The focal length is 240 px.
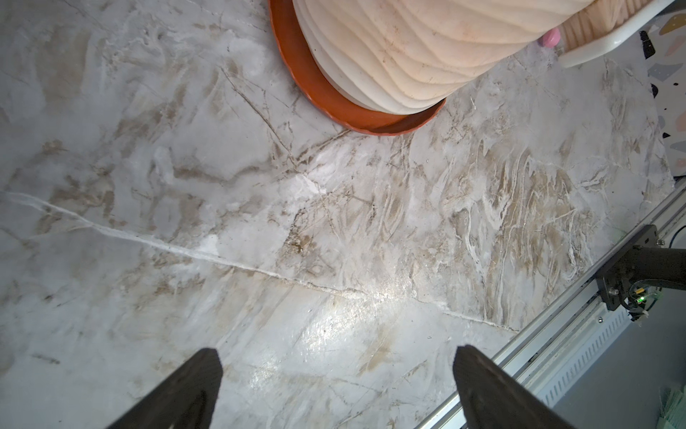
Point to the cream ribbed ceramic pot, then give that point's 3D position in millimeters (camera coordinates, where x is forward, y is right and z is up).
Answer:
[408, 48], at (159, 46, 108)

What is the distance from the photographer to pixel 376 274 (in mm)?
271

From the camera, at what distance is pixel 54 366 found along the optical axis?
18.0 cm

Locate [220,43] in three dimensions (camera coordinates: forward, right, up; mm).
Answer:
(222, -109, 155)

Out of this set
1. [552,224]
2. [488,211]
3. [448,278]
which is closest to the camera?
[448,278]

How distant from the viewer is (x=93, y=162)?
190 mm

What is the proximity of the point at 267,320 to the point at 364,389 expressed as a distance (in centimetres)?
13.2

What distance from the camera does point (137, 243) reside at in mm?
198

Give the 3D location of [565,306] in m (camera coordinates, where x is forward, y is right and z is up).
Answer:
(0.382, 0.361, -0.123)

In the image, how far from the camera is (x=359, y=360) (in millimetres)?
262

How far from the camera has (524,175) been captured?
355mm

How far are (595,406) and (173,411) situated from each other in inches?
24.96

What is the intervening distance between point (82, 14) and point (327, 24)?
19.4 centimetres

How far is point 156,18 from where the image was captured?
206mm

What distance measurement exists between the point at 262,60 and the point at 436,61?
0.538 feet

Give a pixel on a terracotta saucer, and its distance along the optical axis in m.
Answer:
(322,97), 0.238 m

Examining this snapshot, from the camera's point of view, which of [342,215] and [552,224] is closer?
[342,215]

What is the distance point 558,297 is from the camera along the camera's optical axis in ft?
1.236

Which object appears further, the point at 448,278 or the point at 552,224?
the point at 552,224
